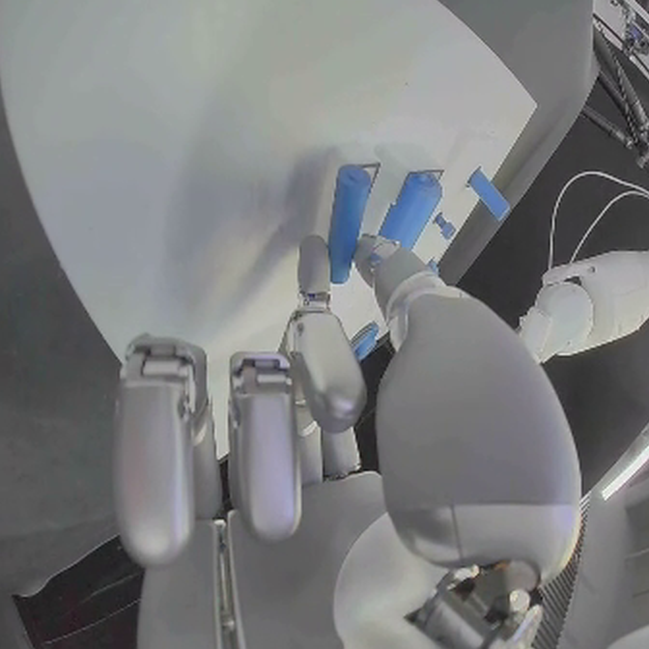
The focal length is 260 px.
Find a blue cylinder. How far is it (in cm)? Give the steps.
Pixel: (420, 194)
Edges: (397, 199), (430, 216)
Apparent span = sqrt((430 - 397)^2 + (216 - 199)^2) = 37 px
True span: about 2.1 cm
Distance from the camera = focal length * true span / apparent span = 260 * 2.1 / 37 = 14.8 cm
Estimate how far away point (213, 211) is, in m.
0.090
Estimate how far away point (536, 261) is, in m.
0.650
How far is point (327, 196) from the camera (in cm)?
13.0
